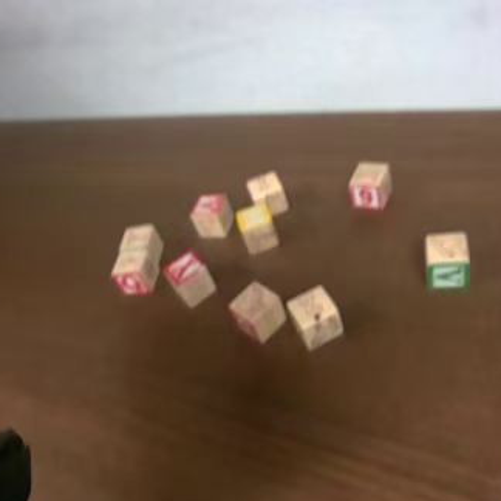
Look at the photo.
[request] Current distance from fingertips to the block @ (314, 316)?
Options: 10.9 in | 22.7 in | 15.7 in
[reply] 10.9 in
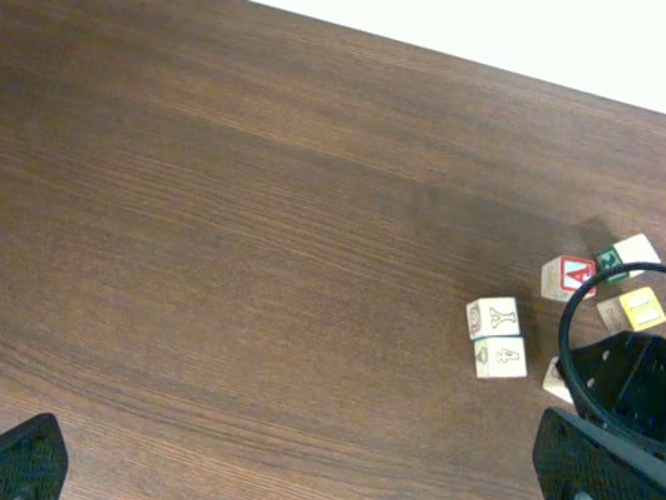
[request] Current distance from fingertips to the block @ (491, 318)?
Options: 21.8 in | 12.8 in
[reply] 12.8 in
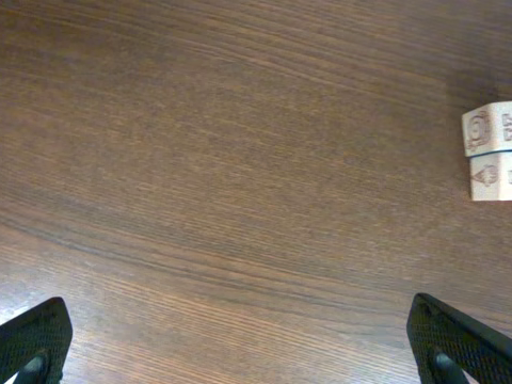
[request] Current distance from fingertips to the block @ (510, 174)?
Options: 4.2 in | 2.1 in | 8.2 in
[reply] 8.2 in
